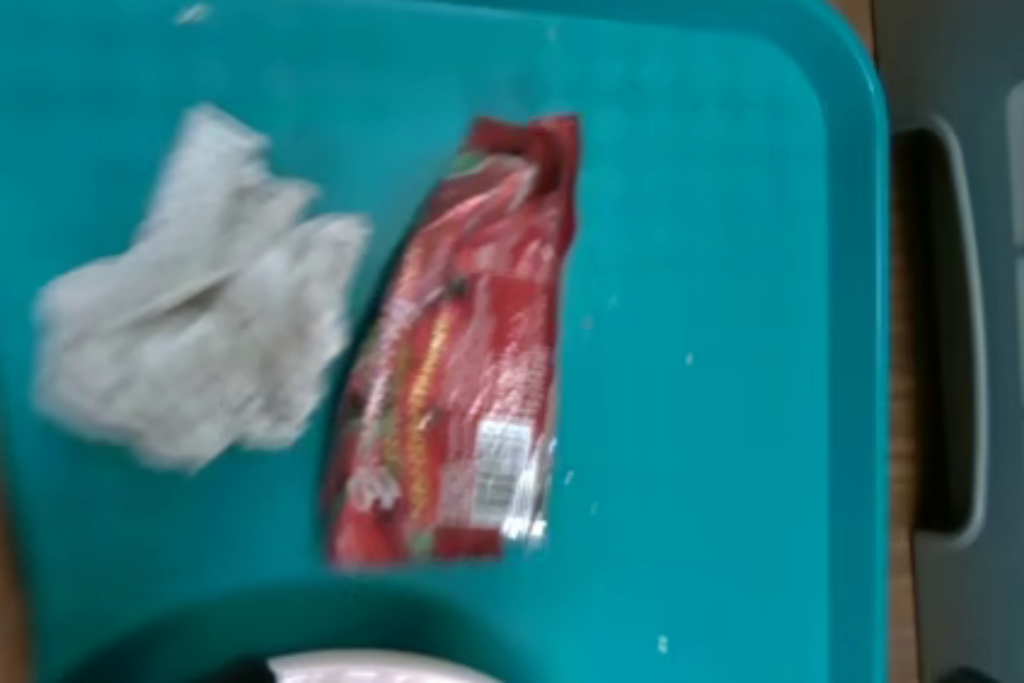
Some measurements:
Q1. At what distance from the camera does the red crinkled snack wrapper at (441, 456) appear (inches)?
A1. about 8.6 in

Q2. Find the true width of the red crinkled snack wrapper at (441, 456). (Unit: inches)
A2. about 2.1 in

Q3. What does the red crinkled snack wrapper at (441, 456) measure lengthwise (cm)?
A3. about 12.8 cm

